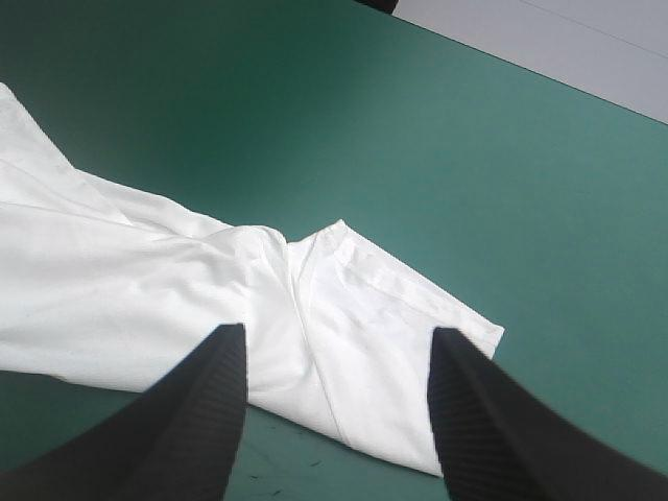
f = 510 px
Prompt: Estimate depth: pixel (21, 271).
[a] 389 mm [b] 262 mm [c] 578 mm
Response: [a] 389 mm

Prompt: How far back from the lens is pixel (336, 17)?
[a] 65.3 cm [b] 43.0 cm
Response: [a] 65.3 cm

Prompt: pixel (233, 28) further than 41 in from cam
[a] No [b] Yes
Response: [a] No

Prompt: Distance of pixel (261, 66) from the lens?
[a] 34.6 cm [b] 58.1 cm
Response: [b] 58.1 cm

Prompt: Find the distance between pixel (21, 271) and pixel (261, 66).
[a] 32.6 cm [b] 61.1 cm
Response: [a] 32.6 cm

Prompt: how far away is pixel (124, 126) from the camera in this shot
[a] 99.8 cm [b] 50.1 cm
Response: [b] 50.1 cm

